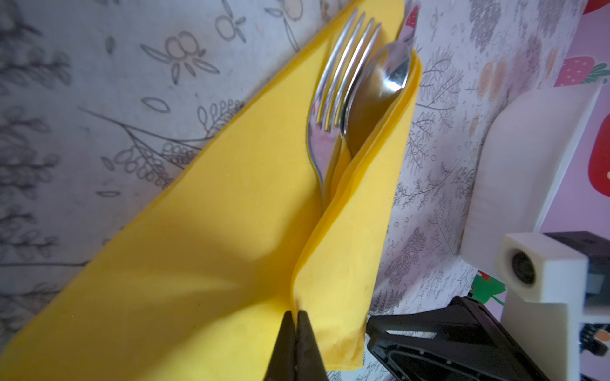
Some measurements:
**Question:** I want the one farther from the camera, pixel column 312, row 188 or pixel column 306, row 344.
**Answer:** pixel column 312, row 188

**Question:** Order pixel column 227, row 158 and pixel column 454, row 239 by distance to the camera: which is closest?
**Answer:** pixel column 227, row 158

**Question:** Which sits further from the lens, pixel column 287, row 165 or pixel column 436, row 24?
**Answer:** pixel column 436, row 24

**Question:** Quick one: depth of pixel column 144, row 155? Measure in cm. A rough figure will do. Digits only.
**Answer:** 6

**Question:** In the actual world, pixel column 306, row 344 is how far from pixel column 227, row 158? Measure in cm. A rough figure will do. Digits only.
**Answer:** 6

**Question:** Measure the straight-line distance from pixel column 436, row 24 to pixel column 144, row 155. Measure in cm. A rough figure will do. Digits only.
**Answer:** 17

